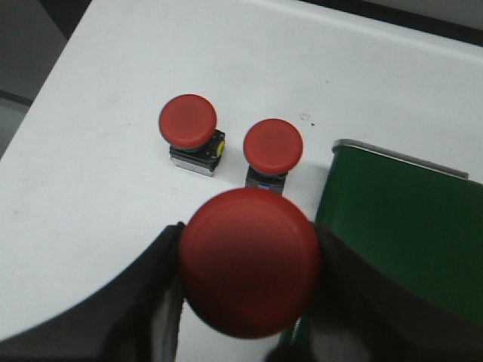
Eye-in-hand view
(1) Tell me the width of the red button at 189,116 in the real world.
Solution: Approx. 4 centimetres
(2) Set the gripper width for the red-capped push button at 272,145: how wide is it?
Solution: Approx. 4 centimetres
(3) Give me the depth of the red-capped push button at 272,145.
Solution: Approx. 23 centimetres
